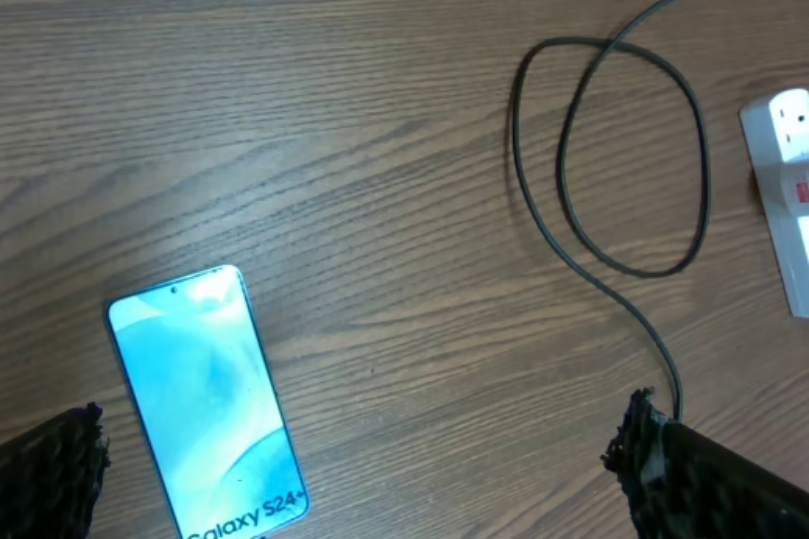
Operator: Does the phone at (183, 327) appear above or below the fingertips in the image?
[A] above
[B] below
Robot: [A]
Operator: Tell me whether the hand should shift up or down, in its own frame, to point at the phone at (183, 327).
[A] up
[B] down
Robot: [B]
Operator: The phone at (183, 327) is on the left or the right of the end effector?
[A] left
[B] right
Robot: [A]
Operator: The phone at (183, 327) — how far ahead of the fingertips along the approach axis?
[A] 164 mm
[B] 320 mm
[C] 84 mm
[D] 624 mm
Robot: [A]
